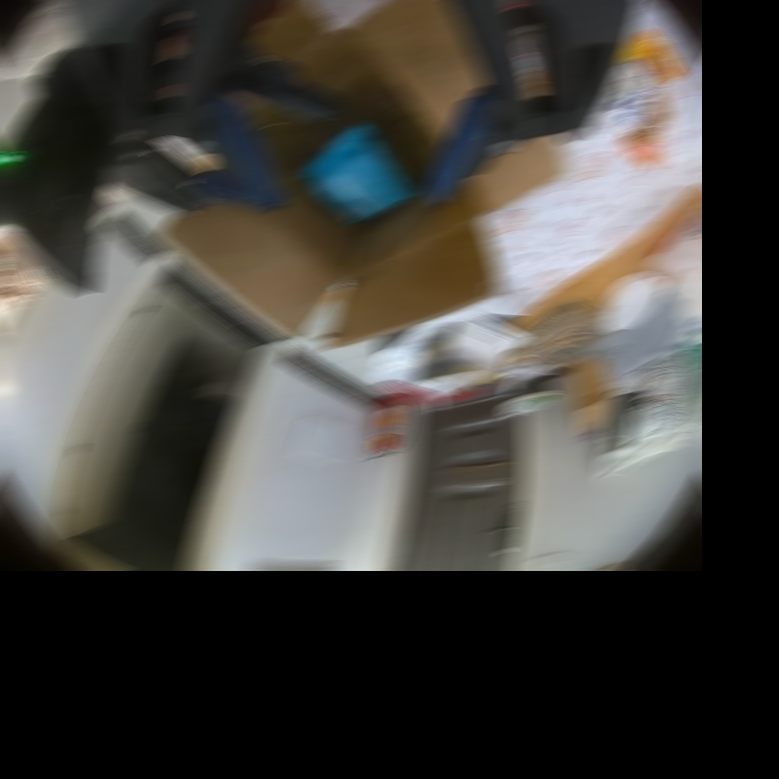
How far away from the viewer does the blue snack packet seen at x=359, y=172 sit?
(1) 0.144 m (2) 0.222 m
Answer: 2
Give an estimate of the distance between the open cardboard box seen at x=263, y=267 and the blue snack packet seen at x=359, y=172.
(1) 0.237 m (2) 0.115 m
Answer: 2
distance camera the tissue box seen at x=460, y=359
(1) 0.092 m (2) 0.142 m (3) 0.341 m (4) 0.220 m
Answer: 3
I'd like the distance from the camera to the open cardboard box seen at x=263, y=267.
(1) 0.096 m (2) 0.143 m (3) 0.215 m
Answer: 3
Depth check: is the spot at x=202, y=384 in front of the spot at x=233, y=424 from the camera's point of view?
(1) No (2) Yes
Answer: 1
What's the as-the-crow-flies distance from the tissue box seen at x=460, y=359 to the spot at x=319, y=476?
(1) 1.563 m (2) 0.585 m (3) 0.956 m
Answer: 1
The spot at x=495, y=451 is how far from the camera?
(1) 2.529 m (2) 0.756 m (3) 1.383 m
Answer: 3
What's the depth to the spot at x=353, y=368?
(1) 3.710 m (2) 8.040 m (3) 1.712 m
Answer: 3
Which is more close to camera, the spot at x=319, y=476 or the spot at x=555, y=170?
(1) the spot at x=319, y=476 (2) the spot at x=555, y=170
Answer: 2
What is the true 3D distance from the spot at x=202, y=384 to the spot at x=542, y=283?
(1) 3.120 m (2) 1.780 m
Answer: 1
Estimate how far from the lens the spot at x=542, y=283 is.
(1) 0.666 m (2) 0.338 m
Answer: 2
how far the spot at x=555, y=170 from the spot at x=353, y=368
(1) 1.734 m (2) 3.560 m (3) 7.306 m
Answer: 1
